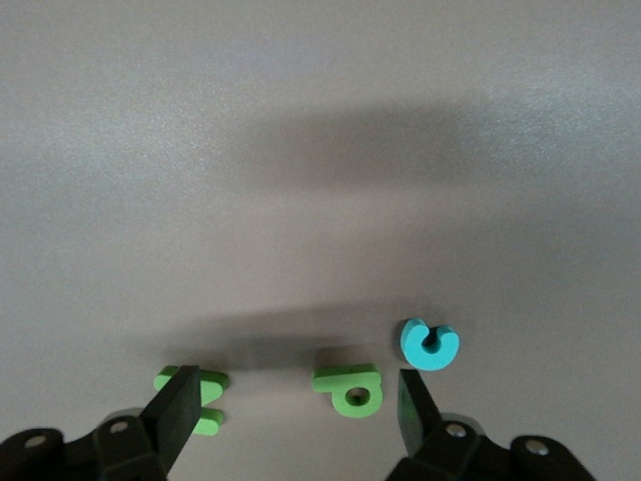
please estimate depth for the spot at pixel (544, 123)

16.2 centimeters.

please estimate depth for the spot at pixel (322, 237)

17.0 centimeters.

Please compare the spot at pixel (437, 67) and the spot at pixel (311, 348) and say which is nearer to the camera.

The spot at pixel (437, 67).

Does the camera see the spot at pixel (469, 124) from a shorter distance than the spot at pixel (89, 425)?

Yes.

